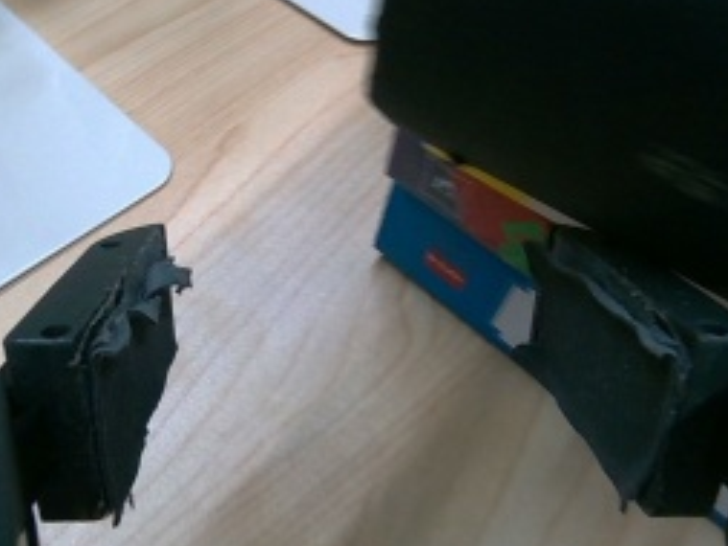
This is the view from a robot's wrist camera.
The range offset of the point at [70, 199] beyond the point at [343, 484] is 3 cm.
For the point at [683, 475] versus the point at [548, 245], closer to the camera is the point at [683, 475].
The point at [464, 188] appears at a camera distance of 12 cm.
